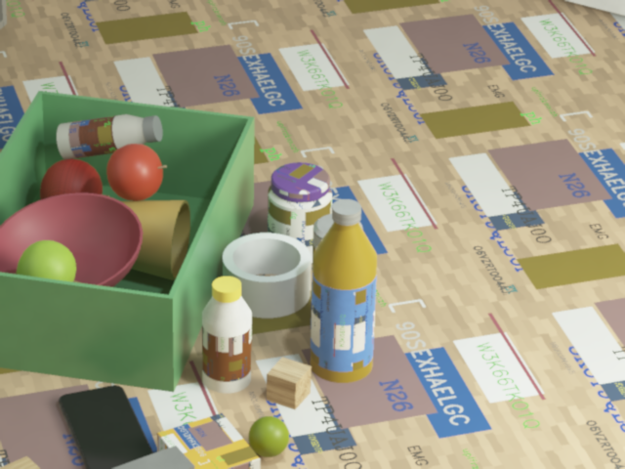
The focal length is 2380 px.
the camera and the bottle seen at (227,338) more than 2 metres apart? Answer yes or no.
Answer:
Yes
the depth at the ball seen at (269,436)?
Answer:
2.40 metres
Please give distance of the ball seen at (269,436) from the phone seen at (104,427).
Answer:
0.18 metres
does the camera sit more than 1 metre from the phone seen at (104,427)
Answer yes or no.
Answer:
Yes
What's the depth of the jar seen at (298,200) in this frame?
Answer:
2.66 metres
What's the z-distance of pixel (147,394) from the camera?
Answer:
2.51 metres
